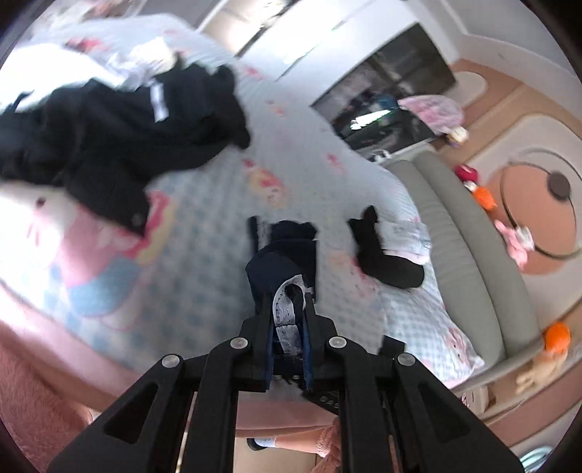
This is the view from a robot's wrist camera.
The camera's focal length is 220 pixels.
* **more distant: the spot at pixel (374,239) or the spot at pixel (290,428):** the spot at pixel (374,239)
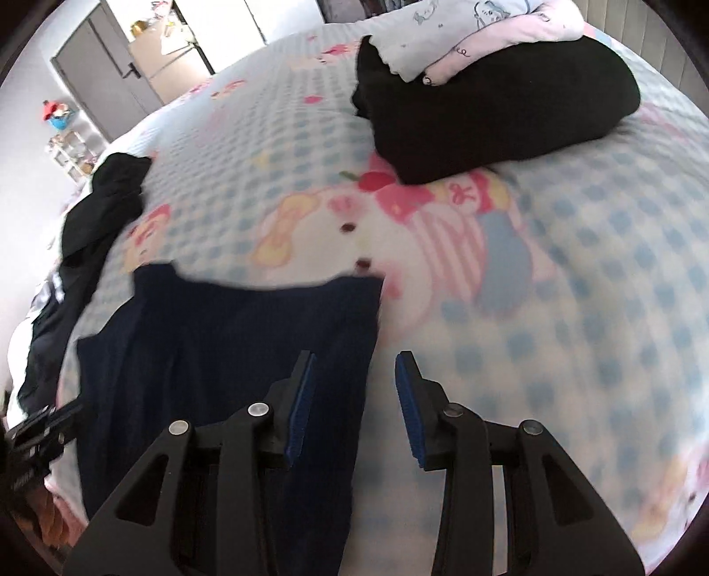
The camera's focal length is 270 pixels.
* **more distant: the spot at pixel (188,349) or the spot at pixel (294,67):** the spot at pixel (294,67)
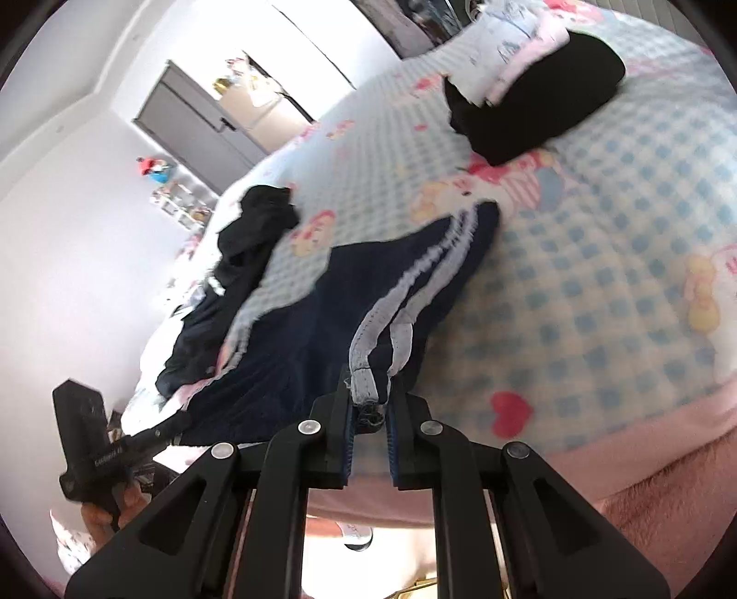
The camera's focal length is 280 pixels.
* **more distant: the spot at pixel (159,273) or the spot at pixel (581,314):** the spot at pixel (159,273)
